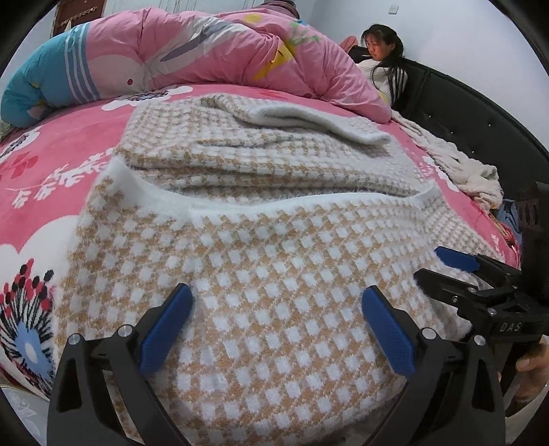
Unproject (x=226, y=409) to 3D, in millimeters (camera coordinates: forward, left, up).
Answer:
(67, 22, -79)

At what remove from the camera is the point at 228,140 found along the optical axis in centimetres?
17.8

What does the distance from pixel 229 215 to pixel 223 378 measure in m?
0.092

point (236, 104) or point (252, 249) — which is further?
point (236, 104)

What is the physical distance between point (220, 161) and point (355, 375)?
16.8 cm

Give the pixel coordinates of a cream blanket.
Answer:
(460, 165)

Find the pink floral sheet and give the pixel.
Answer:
(51, 178)

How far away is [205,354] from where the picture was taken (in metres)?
0.083

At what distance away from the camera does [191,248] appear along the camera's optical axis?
0.115 metres

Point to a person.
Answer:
(381, 61)

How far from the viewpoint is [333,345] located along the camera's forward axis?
0.095m

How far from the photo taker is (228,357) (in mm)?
85

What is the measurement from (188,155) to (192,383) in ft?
0.497

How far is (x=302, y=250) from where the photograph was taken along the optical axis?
0.416ft

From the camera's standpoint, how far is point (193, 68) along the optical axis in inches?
17.74

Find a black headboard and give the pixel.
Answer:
[481, 122]

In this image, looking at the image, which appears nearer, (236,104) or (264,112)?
(264,112)

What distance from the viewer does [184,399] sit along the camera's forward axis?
0.065 metres

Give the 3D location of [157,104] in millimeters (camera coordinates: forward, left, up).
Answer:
(190, 140, 152)

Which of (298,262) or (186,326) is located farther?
(298,262)

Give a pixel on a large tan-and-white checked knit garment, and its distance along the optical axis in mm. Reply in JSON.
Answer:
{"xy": [274, 261], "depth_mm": 121}

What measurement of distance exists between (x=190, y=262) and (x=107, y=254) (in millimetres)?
52
